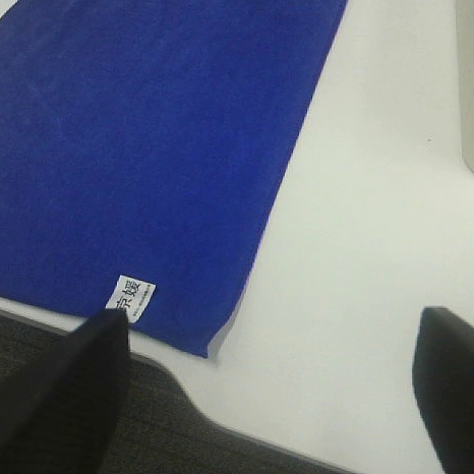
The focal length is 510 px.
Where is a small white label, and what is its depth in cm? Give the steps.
Position in the image: (132, 293)
Opposite edges: (114, 289), (146, 305)
Apparent span = √((146 - 114)² + (305 - 289)²) = 36 px
Actual span ≈ 2.5 cm
Distance = focal length · actual span / apparent span = 510 · 2.5 / 36 = 35.4 cm
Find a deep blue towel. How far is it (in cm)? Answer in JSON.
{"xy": [125, 118], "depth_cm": 43.9}
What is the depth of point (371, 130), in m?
0.44
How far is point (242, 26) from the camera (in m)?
0.51
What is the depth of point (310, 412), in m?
0.31
